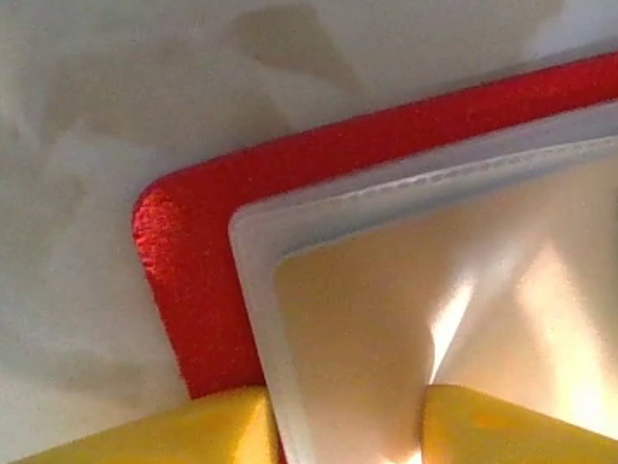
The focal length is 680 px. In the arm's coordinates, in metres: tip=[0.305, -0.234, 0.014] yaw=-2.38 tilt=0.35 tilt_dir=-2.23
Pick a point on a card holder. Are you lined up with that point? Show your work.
Card holder: pixel (190, 285)
Where the gripper would land: (346, 417)
Offset right in the picture ~ -0.020 m
Offset up in the picture ~ 0.026 m
Picture right, in the arm's axes = (cos(yaw), sin(yaw)) = (cos(-2.38), sin(-2.38)) = (-0.724, -0.690)
Picture up, in the arm's axes = (-sin(yaw), cos(yaw)) = (0.690, -0.724)
Move = offset right * picture right + offset up * picture up = -0.020 * (-0.724, -0.690) + 0.026 * (0.690, -0.724) = (0.032, -0.005) m
New position = tip + move = (0.305, -0.234) + (0.032, -0.005) = (0.337, -0.239) m
Length of the move = sqrt(0.032**2 + (-0.005)**2) = 0.032 m
Lined up (within 0.02 m)? 0.032 >= 0.02, so no
